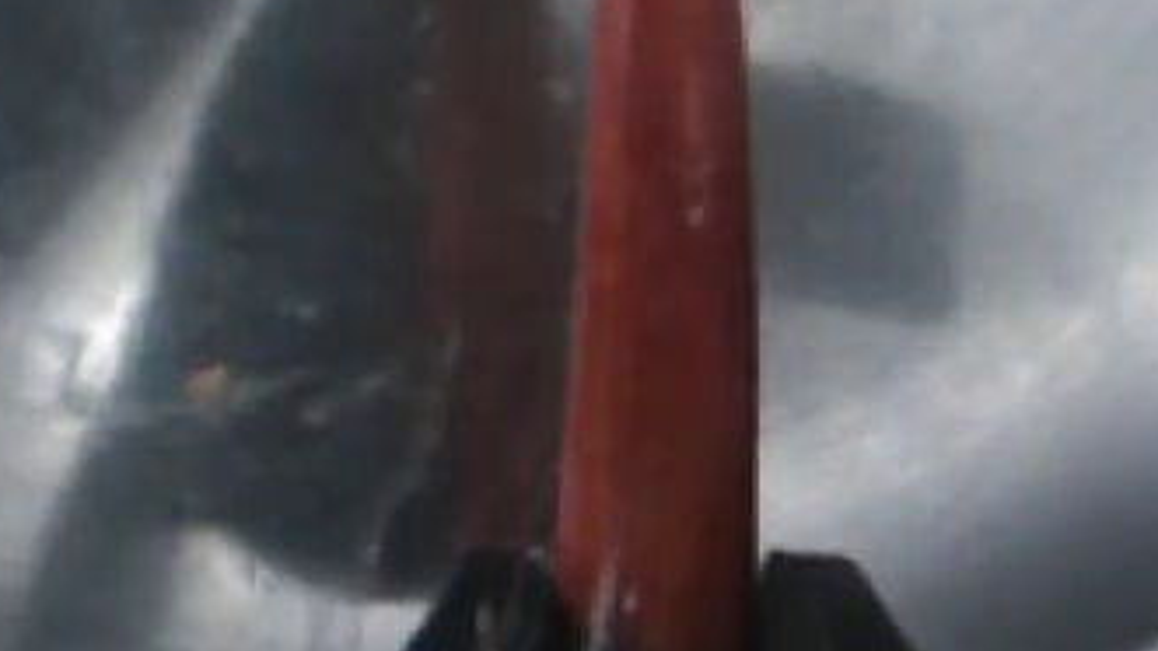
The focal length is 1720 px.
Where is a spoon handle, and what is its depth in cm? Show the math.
Position in the image: (655, 474)
Edges: (586, 191), (751, 193)
Span in pixels = sqrt((751 - 586)^2 + (193 - 191)^2) = 165 px
Physical span: about 1.0 cm
Distance from the camera = focal length * physical span / span in pixels = 1720 * 1.0 / 165 = 10.4 cm
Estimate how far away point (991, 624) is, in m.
0.151
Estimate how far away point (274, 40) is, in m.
0.121
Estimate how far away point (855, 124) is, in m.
0.136
